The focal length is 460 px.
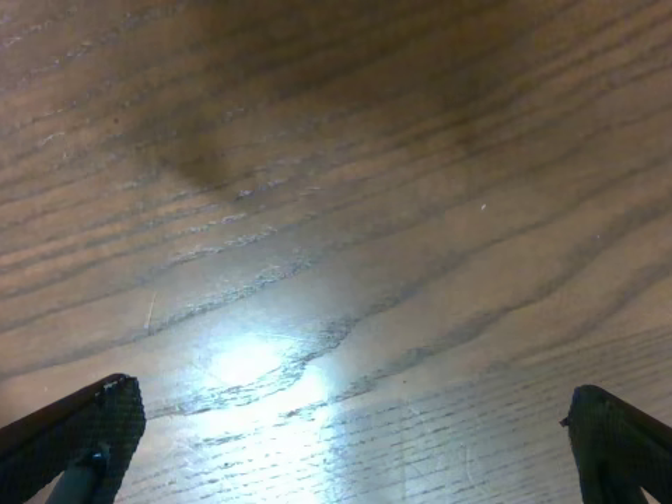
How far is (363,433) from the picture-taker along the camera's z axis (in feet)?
0.551

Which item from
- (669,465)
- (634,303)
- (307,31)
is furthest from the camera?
(634,303)

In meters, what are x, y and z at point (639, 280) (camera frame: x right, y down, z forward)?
(0.105, 0.010, 0.153)

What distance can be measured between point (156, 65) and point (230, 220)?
51mm

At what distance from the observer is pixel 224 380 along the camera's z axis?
162mm

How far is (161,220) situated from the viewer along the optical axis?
0.148 meters

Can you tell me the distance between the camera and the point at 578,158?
0.142 metres

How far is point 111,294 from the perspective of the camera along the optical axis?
0.507 feet

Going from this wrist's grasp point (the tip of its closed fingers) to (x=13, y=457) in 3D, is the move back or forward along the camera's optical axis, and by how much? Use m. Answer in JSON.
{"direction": "back", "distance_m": 0.030}

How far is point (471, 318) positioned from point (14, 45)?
0.166 metres

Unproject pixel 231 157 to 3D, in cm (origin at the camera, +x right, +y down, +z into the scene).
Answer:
(-3.2, -3.0, 14.3)

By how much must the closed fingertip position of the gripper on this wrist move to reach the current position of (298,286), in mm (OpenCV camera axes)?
(-15, -23, 59)

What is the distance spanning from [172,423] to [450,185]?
129mm

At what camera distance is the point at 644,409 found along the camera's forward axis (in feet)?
0.544

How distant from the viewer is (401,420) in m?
0.167

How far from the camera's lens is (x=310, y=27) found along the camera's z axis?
5.26 inches

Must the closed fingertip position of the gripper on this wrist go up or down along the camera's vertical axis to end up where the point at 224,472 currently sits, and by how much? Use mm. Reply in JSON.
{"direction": "down", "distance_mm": 49}

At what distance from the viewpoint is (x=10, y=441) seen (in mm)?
68

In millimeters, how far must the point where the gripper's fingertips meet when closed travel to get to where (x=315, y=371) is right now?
68

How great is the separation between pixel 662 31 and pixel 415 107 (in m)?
0.078

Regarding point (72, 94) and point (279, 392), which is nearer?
point (72, 94)

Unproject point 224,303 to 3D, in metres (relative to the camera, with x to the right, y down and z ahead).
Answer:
(-0.037, 0.017, 0.155)

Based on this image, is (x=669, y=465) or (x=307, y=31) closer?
(x=669, y=465)

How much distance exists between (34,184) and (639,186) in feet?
0.638

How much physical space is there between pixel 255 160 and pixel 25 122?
2.77 inches

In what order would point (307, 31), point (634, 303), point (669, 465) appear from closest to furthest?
point (669, 465)
point (307, 31)
point (634, 303)

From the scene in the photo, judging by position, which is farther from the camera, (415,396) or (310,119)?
(415,396)
